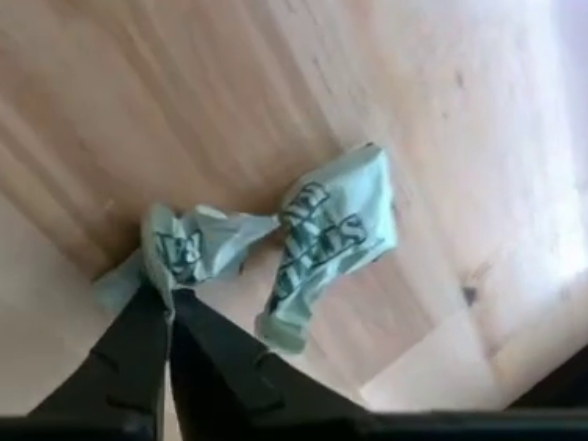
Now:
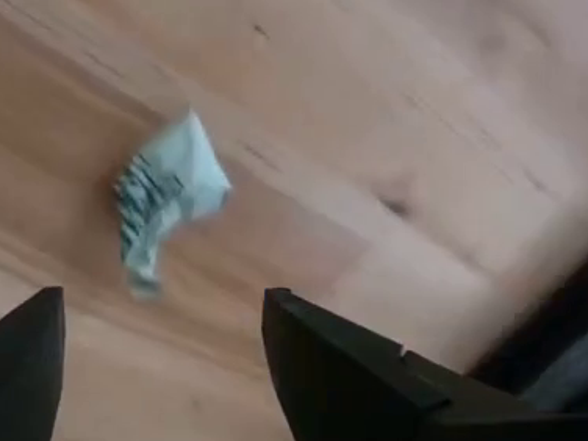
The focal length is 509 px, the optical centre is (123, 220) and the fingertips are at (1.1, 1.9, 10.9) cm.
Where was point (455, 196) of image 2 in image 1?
[509, 292]
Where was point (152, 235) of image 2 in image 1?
[313, 285]
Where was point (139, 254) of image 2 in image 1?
[295, 305]
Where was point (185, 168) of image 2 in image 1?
[371, 214]
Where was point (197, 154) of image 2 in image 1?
[382, 202]
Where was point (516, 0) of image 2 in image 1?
out of view
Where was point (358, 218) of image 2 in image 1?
[441, 298]
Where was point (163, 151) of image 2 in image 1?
[348, 188]
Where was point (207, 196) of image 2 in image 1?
[372, 252]
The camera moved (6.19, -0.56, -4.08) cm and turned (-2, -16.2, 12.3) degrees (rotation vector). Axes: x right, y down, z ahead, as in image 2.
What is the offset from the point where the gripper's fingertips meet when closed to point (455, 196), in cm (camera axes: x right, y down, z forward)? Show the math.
Same point in image 1: (509, 292)
Lens distortion: small
With the camera's turn undone = (509, 292) rotated by (2, 16.2, -12.3) degrees = (814, 164)
Shift in x = 814 - 455 = 359 px
Pixels from centre = 814 - 123 = 691 px
Depth = (focal length · move right - pixels from centre · move ahead) / shift = (509 · 6.19 - 691 · (-4.08)) / 359 = (3150.71 - (-2819.28)) / 359 = 5969.99 / 359 = 16.6 cm
Right of the camera ≈ 11.0 cm
Down from the camera ≈ -0.8 cm
Offset = (right, down, depth) - fingertips = (11.0, -0.8, 16.6) - (1.1, 1.9, 10.9) = (9.9, -2.7, 5.7) cm
Between the fingers? no
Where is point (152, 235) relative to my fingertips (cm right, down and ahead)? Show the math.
Same point in image 1: (313, 285)
Lens distortion: small
With the camera's turn undone = (313, 285) rotated by (2, 16.2, -12.3) degrees = (510, 210)
Shift in x = 510 - 152 = 358 px
Pixels from centre = 510 - 123 = 387 px
Depth = (focal length · move right - pixels from centre · move ahead) / shift = (509 · 6.19 - 387 · (-4.08)) / 358 = (3150.71 - (-1578.96)) / 358 = 4729.67 / 358 = 13.2 cm
Right of the camera = (x - centre x) · depth / focal length = (152 - 123) · 13.2 / 509 = 0.8 cm
Down from the camera = (y - centre y) · depth / focal length = (235 - 220) · 13.2 / 509 = 0.4 cm
Offset = (right, down, depth) - fingertips = (0.8, 0.4, 13.2) - (1.1, 1.9, 10.9) = (-0.3, -1.5, 2.3) cm
Between the fingers? no
